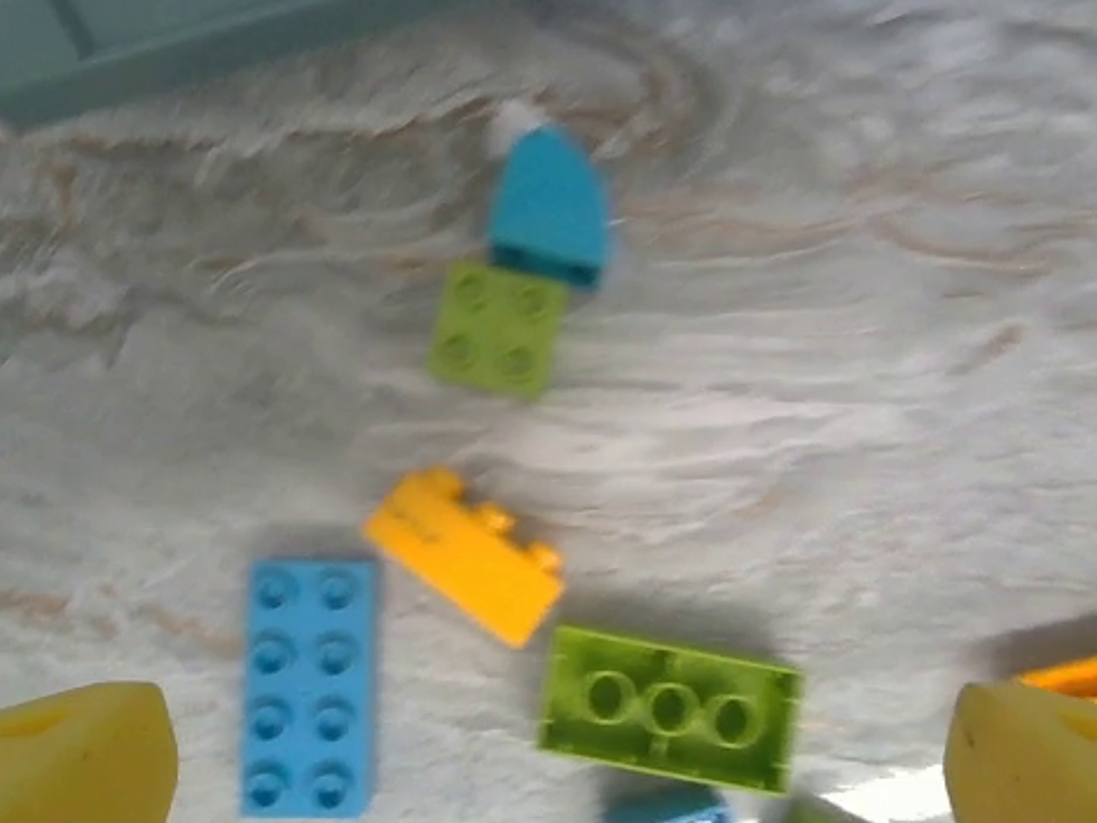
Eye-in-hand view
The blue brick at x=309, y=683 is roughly 33 millimetres across.
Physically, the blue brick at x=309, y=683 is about 63 millimetres in length.
